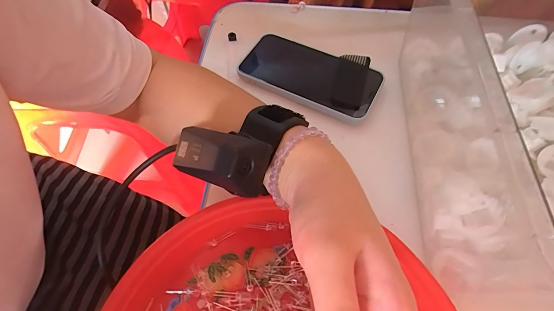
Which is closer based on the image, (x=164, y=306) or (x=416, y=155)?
(x=164, y=306)

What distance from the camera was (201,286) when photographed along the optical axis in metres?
0.228

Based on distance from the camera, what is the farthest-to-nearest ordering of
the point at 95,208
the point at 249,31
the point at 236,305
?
the point at 249,31
the point at 95,208
the point at 236,305

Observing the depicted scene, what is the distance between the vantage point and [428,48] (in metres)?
0.311

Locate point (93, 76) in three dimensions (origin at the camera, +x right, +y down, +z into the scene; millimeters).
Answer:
(-144, -62, 239)

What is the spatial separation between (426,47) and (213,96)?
0.733ft

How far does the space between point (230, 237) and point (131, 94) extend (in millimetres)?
152

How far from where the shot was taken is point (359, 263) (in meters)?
0.140

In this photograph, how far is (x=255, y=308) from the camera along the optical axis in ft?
0.717

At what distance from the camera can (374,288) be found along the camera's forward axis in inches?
5.36

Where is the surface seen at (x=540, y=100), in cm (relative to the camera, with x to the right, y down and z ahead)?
(22.9, -4.8, 26.5)

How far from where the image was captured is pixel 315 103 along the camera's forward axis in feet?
0.999

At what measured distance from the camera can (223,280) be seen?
231 mm

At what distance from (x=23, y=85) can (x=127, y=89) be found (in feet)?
0.228

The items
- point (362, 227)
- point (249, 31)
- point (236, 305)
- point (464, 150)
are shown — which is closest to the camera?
point (362, 227)

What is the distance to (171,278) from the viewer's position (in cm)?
23.3

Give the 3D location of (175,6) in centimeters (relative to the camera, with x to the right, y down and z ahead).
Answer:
(-37.5, -55.1, 112.6)

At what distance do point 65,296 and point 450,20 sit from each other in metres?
0.514

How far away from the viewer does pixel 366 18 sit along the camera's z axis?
1.305ft

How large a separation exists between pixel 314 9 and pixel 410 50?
0.152 m

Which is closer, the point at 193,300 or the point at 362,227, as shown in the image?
the point at 362,227

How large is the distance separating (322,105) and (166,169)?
1.726 feet

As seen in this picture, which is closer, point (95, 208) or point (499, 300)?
point (499, 300)
